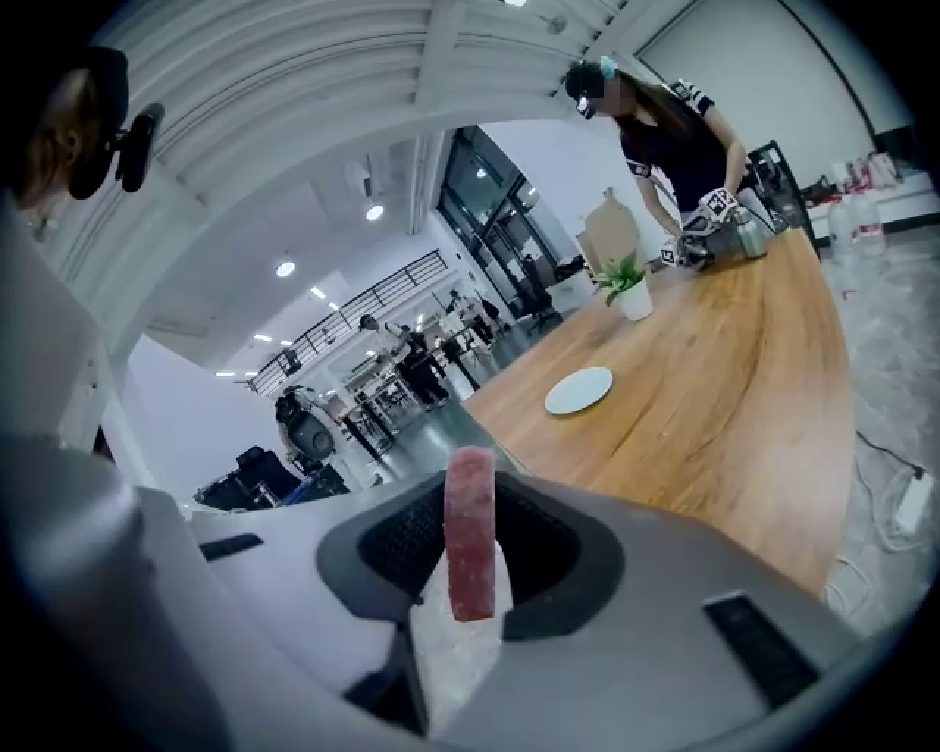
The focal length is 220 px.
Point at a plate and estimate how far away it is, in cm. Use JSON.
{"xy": [579, 389], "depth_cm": 45.9}
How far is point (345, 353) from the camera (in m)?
5.58
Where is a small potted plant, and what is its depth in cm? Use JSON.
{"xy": [632, 287], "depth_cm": 51.3}
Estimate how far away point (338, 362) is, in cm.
554.8
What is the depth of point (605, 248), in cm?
267.6
